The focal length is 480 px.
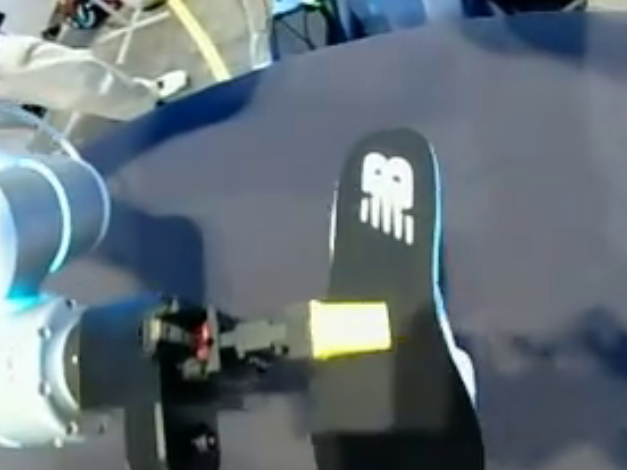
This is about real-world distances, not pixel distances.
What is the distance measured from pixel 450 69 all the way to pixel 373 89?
9.6cm

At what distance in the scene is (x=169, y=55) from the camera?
189.7 cm

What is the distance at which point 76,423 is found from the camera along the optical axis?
26.2 cm

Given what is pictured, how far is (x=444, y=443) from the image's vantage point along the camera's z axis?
8.46 inches

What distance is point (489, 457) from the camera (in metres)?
0.409

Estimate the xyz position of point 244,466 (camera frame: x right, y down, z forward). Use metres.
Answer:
(-0.085, 0.263, 0.505)

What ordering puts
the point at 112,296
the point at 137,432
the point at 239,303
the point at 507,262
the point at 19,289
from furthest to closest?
the point at 112,296
the point at 239,303
the point at 507,262
the point at 19,289
the point at 137,432

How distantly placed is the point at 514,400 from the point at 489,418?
31 mm

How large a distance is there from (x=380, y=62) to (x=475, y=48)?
0.118m

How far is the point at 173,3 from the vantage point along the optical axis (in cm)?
200.3

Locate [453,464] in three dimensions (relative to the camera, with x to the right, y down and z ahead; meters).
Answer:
(0.069, 0.112, 0.210)

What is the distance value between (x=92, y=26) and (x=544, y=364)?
2.639 metres

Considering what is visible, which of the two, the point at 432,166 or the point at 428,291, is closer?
the point at 428,291

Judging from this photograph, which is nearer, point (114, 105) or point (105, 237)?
point (105, 237)

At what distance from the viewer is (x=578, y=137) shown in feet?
1.517

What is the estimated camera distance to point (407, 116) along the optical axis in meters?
0.542

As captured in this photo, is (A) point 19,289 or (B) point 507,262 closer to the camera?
(A) point 19,289

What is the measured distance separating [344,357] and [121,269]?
49.7cm

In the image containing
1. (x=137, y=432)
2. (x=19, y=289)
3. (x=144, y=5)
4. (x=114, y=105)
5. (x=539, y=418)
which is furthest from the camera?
(x=144, y=5)

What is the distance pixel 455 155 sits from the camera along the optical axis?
1.666 ft

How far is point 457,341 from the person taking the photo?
454mm

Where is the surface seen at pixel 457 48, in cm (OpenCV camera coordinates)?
(16.7, -23.7, 54.4)

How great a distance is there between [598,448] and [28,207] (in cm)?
54.5
